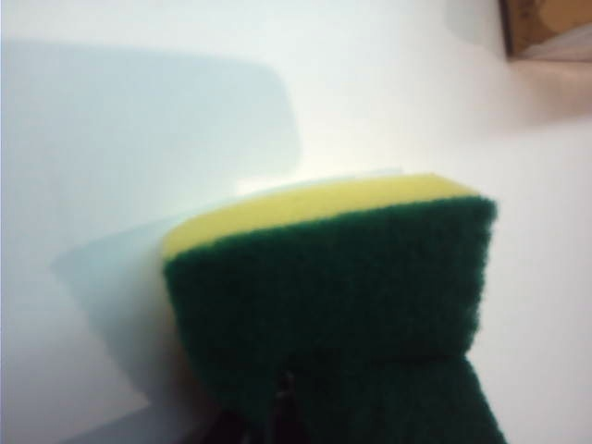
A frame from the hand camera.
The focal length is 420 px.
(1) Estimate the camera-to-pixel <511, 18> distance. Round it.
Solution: approx. 5 inches
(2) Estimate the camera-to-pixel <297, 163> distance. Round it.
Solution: approx. 4 inches
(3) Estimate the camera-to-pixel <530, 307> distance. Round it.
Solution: approx. 6 inches
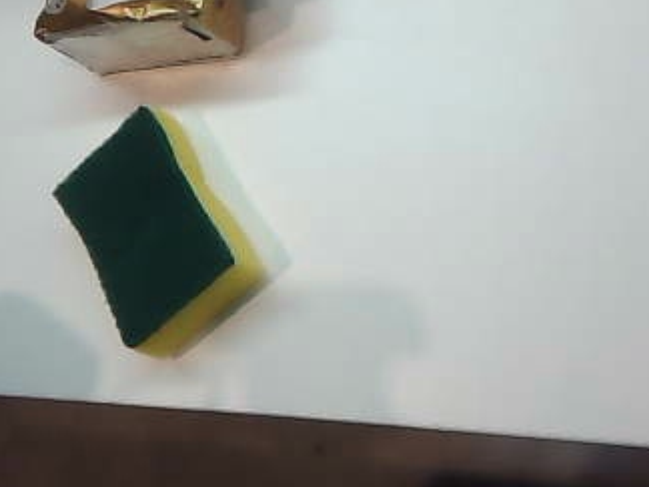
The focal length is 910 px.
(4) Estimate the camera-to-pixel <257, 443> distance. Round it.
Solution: approx. 52 inches
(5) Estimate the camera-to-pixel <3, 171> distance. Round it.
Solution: approx. 21 inches
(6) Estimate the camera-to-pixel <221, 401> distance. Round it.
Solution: approx. 17 inches
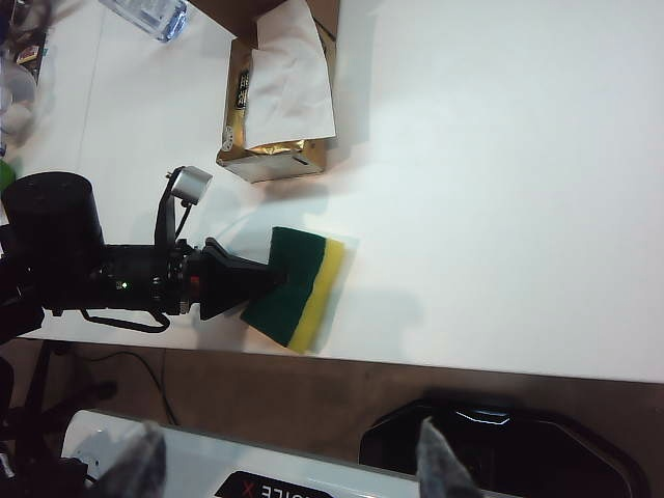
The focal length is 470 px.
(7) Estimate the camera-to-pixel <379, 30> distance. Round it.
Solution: approx. 18 inches
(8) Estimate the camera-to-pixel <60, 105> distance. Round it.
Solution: approx. 31 inches
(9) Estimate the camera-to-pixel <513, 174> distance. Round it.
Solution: approx. 14 inches
